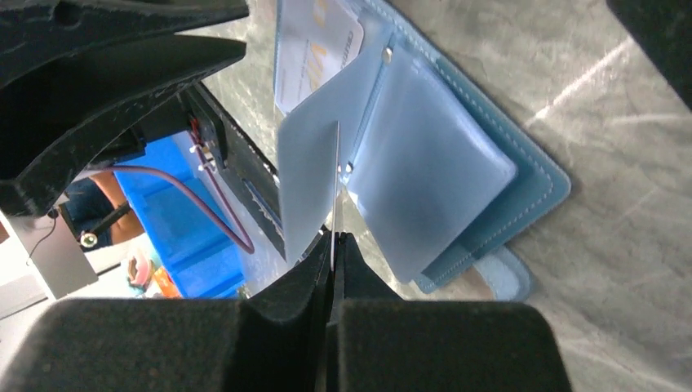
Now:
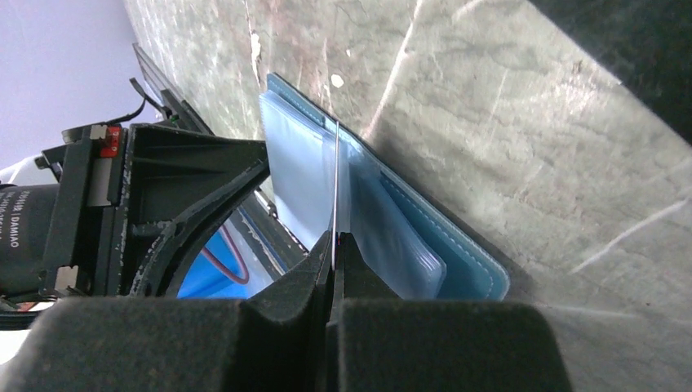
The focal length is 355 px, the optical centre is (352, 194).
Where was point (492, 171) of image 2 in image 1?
[605, 257]
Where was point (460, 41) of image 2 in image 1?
[608, 144]
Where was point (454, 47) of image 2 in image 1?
[597, 146]
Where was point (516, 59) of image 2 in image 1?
[674, 183]
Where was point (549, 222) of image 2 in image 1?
[658, 315]
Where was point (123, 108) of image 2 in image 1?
hidden
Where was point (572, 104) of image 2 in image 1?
out of view
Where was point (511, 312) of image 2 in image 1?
on the gripper
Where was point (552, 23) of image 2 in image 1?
out of view
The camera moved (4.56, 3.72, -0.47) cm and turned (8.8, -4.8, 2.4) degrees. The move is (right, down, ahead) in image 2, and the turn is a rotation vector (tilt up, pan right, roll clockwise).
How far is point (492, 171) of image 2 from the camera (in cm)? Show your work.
Match in image 1: (605, 257)
Lens distortion: small
With the camera's turn undone = (605, 257) rotated by (-8.8, 4.8, -2.4) degrees = (668, 309)
Disparity in x = 668 − 492 = 176 px
Pixels from centre = 668 − 352 = 316 px
Depth = (focal length × move right − pixels from centre × move ahead) ÷ disparity = (355 × 4.56 − 316 × (-0.47)) ÷ 176 = (1618.8 − (-148.52)) ÷ 176 = 1767.32 ÷ 176 = 10.0 cm
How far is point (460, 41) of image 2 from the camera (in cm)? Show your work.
Match in image 1: (608, 144)
Lens distortion: small
With the camera's turn undone = (608, 144) rotated by (-8.8, 4.8, -2.4) degrees = (651, 185)
Disparity in x = 651 − 460 = 191 px
Pixels from centre = 651 − 352 = 299 px
Depth = (focal length × move right − pixels from centre × move ahead) ÷ disparity = (355 × 4.56 − 299 × (-0.47)) ÷ 191 = (1618.8 − (-140.53)) ÷ 191 = 1759.33 ÷ 191 = 9.2 cm
